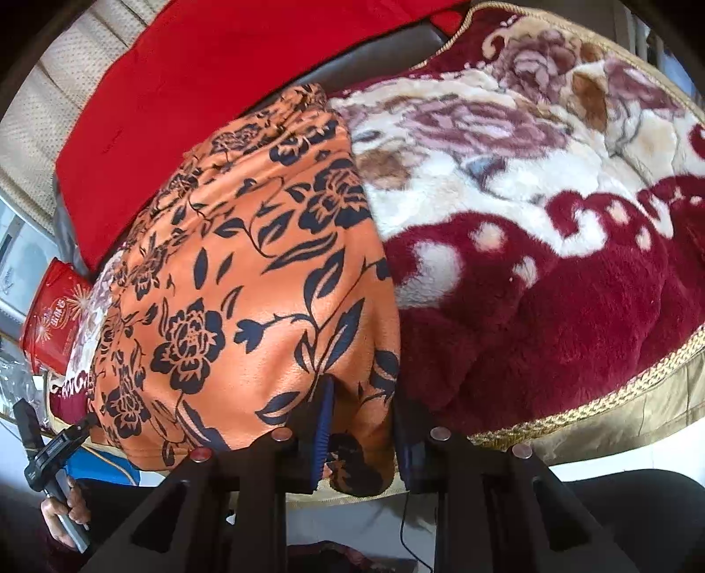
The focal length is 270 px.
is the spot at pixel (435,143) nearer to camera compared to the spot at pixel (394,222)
nope
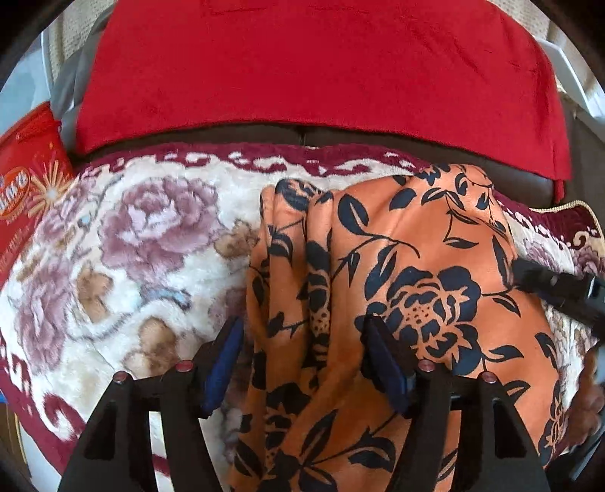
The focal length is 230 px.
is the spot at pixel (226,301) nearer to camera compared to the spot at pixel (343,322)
nope
